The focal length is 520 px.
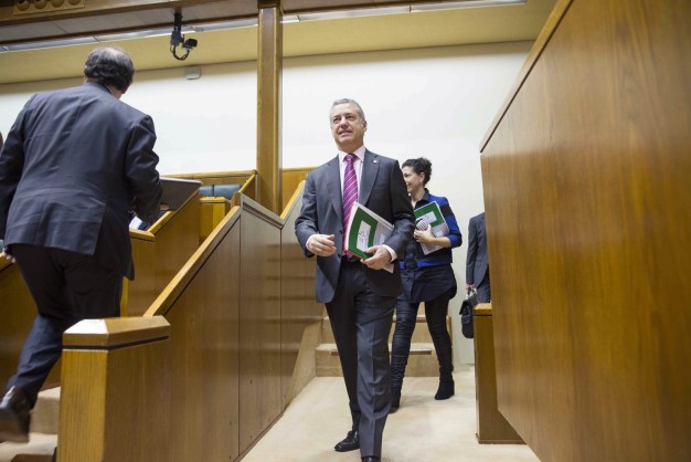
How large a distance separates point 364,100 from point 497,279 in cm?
390

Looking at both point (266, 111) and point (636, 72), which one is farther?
point (266, 111)

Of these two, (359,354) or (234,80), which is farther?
(234,80)

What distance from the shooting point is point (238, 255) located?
2134 millimetres

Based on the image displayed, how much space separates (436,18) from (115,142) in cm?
383

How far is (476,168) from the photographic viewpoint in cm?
483

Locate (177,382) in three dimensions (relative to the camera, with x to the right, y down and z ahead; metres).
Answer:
(-0.48, 0.44, 1.50)

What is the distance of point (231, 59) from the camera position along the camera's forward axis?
5.47m

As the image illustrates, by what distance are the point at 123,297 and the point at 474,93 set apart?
152 inches

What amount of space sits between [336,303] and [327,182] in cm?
48

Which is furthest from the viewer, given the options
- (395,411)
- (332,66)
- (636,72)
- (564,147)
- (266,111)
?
(332,66)

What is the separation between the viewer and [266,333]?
248 centimetres

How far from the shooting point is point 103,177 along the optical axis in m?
1.51

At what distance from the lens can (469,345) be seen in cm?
459

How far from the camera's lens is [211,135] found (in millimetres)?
5496

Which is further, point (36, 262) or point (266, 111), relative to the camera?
point (266, 111)

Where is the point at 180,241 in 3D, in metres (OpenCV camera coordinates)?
(-0.84, 0.05, 2.66)

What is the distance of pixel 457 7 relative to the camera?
4.19 metres

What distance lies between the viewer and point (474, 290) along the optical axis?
3376mm

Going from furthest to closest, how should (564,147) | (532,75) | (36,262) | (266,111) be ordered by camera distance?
(266,111) → (36,262) → (532,75) → (564,147)

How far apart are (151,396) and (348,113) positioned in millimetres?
1273

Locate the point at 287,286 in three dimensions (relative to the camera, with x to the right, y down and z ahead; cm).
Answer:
(-33, 32, 297)

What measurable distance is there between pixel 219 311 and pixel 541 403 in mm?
1164
